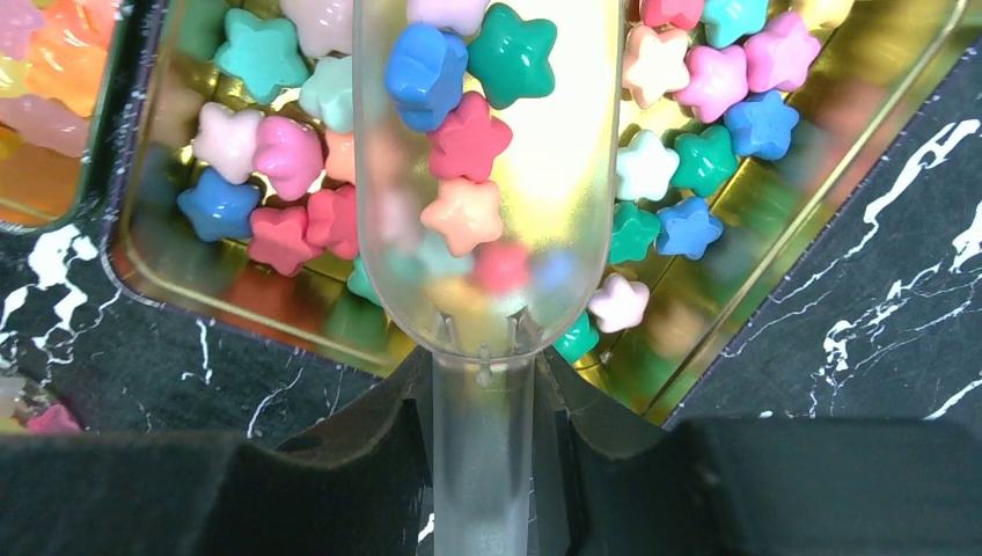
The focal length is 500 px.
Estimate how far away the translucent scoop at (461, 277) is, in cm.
11.7
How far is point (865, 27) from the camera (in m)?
0.155
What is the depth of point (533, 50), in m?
0.105
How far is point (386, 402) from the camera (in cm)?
9.3
